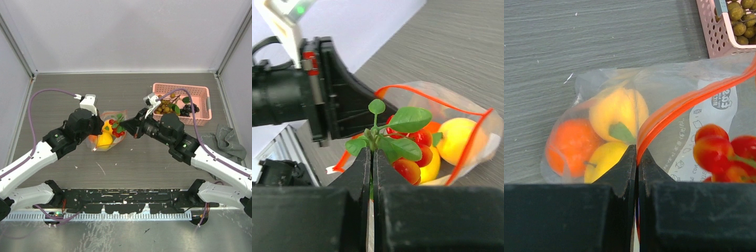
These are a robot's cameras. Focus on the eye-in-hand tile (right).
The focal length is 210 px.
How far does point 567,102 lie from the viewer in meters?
0.342

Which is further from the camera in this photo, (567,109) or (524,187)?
(567,109)

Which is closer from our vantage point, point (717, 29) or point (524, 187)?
point (524, 187)

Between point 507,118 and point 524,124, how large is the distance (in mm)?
27

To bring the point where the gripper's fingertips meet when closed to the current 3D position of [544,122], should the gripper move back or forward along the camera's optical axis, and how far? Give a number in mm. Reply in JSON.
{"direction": "forward", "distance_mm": 181}

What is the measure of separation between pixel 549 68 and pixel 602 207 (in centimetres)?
35.5

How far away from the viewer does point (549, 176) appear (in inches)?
12.53

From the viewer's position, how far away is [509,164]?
312 mm

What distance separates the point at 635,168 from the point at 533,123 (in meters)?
0.270

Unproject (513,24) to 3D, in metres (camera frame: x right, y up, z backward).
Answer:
(-0.193, 0.169, -0.348)

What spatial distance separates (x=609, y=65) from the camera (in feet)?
1.205

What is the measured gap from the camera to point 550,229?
31 mm

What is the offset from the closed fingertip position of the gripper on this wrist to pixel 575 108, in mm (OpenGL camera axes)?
(-92, 46, -188)

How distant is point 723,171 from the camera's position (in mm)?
117

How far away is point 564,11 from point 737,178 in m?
0.388

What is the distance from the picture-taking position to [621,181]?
8.4 centimetres

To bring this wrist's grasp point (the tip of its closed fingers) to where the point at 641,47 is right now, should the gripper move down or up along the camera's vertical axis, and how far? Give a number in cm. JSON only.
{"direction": "up", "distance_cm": 16.3}

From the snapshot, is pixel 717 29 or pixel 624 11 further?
pixel 624 11

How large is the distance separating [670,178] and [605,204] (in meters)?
0.058

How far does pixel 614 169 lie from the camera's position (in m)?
0.101

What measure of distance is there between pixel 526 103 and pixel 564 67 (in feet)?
0.281

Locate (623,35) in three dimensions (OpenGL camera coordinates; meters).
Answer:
(-0.011, 0.167, -0.382)

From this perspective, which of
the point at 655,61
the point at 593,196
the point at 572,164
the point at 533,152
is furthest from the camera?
the point at 655,61

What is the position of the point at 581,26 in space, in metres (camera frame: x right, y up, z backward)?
(-0.086, 0.177, -0.369)

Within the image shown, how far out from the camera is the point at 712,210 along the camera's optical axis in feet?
0.103

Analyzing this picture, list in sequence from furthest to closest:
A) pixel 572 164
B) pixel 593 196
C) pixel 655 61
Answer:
pixel 655 61 → pixel 572 164 → pixel 593 196

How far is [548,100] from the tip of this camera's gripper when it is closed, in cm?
24.0
